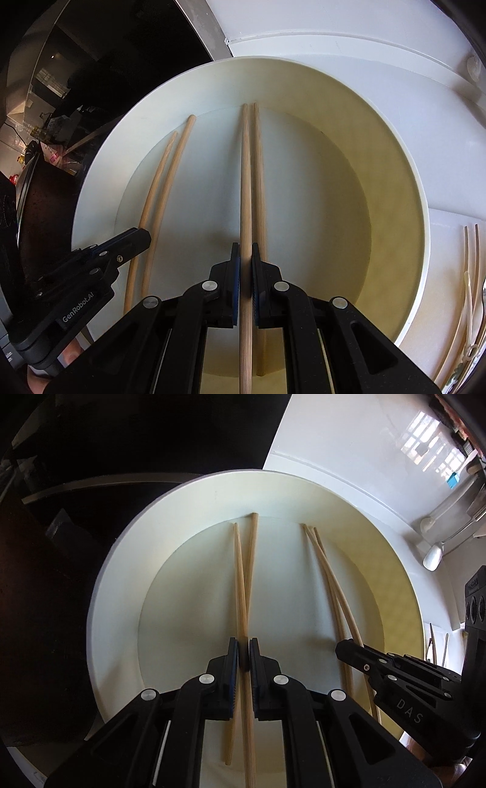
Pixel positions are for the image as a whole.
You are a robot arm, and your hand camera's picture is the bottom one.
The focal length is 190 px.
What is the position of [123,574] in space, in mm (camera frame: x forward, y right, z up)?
(99, -75, 14)

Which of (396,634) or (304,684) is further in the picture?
(396,634)

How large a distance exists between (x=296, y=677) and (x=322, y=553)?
0.131m

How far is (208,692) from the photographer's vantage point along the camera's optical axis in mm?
72

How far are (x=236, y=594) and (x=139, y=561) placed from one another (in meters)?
0.080

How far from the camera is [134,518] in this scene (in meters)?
0.096

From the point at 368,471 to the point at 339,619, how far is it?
0.312 metres

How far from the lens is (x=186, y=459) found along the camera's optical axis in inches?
7.80

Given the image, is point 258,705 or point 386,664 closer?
point 258,705

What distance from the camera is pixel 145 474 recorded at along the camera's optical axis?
210 mm

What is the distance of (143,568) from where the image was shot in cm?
12.2

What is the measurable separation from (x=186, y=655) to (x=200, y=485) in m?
0.130

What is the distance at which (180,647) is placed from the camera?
12.9 centimetres

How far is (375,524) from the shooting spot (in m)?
0.313

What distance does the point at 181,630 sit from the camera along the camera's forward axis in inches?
5.28

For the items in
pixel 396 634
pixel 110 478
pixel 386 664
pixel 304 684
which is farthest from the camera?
pixel 110 478

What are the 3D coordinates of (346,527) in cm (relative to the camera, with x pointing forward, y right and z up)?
(18.2, 11.9, 8.1)
